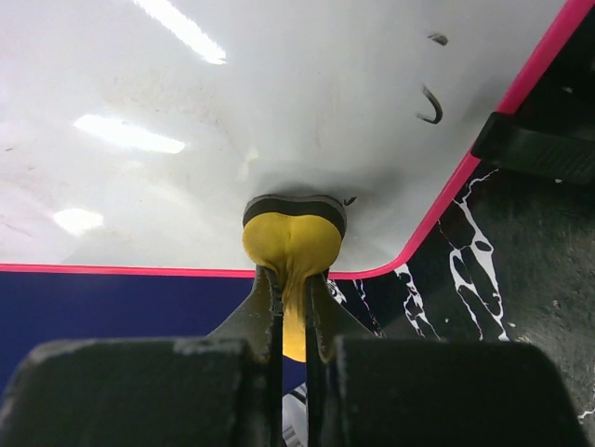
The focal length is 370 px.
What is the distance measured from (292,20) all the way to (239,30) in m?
0.013

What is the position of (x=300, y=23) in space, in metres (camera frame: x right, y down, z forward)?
(0.000, -0.049, 0.088)

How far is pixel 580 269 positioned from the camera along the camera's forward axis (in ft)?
0.407

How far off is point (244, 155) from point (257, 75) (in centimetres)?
2.8

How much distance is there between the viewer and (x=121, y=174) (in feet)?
0.411

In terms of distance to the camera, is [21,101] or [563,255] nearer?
[21,101]

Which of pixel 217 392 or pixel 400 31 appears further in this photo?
pixel 400 31

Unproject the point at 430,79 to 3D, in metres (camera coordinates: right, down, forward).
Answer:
(0.035, -0.040, 0.099)

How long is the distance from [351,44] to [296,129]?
3.0 cm

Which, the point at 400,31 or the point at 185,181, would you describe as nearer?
the point at 400,31

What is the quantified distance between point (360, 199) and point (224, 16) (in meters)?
0.077

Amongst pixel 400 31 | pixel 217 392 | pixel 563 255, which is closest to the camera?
pixel 217 392

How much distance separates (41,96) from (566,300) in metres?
0.186

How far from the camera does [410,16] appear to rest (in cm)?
8.6

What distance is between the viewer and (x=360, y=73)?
0.320ft

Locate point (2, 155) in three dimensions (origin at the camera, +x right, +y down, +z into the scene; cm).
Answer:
(-9.7, -2.3, 11.6)

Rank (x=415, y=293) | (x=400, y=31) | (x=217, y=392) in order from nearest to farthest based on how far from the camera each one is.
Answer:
1. (x=217, y=392)
2. (x=400, y=31)
3. (x=415, y=293)

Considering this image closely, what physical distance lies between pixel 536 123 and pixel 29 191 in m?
0.163

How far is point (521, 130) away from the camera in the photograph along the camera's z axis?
9.3 centimetres

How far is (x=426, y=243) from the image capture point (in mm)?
184

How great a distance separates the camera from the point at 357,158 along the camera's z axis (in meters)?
0.121

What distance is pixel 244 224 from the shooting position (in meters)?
0.128

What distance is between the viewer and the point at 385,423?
29 mm
